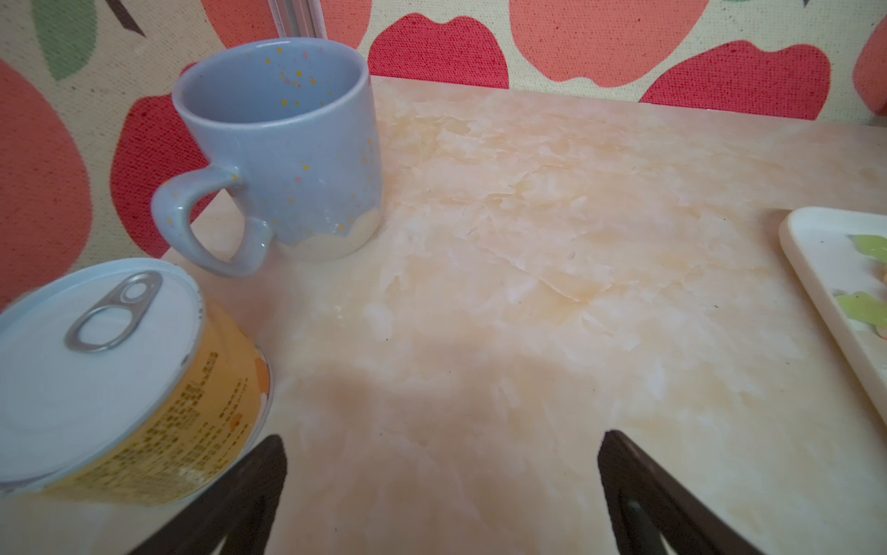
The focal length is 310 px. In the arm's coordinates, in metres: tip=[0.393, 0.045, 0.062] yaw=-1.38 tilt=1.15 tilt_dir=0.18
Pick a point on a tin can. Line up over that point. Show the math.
Tin can: pixel (136, 376)
Going straight down, the gripper lands at: (436, 475)
Error right in the image: about -0.098 m
Error up in the image: about 0.019 m
Image right, in the arm's axes = (cos(yaw), sin(yaw)) = (cos(-1.38), sin(-1.38)) = (0.190, -0.982)
Image up, in the arm's axes = (-sin(yaw), cos(yaw)) = (0.982, 0.190)
Move = error right * image right + error up * image up = -0.098 * (0.190, -0.982) + 0.019 * (0.982, 0.190) = (0.000, 0.100) m
Target = tip + move = (0.393, 0.045) + (0.000, 0.100) = (0.393, 0.145) m
Distance to move = sqrt(0.000^2 + 0.100^2) = 0.100 m
Already lined up (within 0.02 m)? 0.100 >= 0.02, so no
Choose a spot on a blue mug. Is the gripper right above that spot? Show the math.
Blue mug: pixel (275, 108)
Going straight down, the gripper lands at: (436, 475)
Error right in the image: about -0.100 m
Error up in the image: about 0.176 m
Image right, in the arm's axes = (cos(yaw), sin(yaw)) = (cos(-1.38), sin(-1.38)) = (0.190, -0.982)
Image up, in the arm's axes = (-sin(yaw), cos(yaw)) = (0.982, 0.190)
Move = error right * image right + error up * image up = -0.100 * (0.190, -0.982) + 0.176 * (0.982, 0.190) = (0.154, 0.132) m
Target = tip + move = (0.393, 0.045) + (0.154, 0.132) = (0.547, 0.177) m
Distance to move = sqrt(0.154^2 + 0.132^2) = 0.203 m
Lined up (within 0.02 m)? 0.203 >= 0.02, so no
